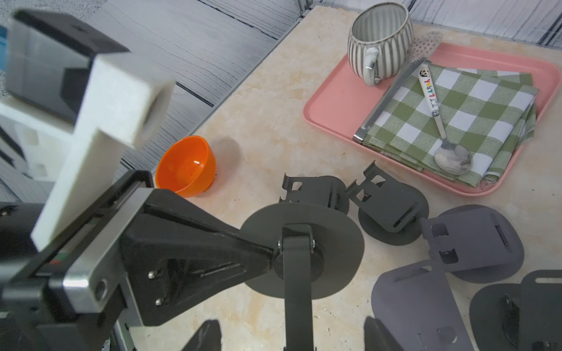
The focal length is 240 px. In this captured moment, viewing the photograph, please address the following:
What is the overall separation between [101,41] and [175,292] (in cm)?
12.2

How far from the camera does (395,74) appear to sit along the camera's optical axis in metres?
0.382

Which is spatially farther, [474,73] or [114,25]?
[114,25]

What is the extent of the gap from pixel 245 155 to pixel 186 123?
0.240m

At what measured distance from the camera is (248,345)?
30.0 centimetres

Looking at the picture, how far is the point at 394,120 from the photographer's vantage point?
348 millimetres

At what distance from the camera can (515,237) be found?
0.240 m

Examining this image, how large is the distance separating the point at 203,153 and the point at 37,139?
0.337 m

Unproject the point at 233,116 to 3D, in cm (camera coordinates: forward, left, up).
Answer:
(52.5, 10.0, 11.4)

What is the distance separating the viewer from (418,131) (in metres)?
0.331

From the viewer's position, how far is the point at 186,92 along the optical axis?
58.8 centimetres

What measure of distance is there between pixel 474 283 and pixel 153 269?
305 millimetres

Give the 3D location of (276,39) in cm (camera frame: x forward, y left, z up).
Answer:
(64.2, 1.0, 32.6)

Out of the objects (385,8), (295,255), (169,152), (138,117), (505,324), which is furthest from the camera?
(169,152)

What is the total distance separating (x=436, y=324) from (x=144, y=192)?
24.9cm

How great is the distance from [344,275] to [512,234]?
222 mm

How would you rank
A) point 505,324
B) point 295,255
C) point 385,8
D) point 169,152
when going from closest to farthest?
1. point 295,255
2. point 505,324
3. point 385,8
4. point 169,152

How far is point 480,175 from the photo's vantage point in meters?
0.274

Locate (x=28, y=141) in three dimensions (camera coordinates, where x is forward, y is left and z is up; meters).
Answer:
(0.115, 0.113, 0.014)

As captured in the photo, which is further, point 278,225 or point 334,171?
point 334,171

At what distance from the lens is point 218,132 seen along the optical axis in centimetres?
51.9

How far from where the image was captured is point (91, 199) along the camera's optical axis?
5.13 inches

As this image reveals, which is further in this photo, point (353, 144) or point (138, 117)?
point (353, 144)
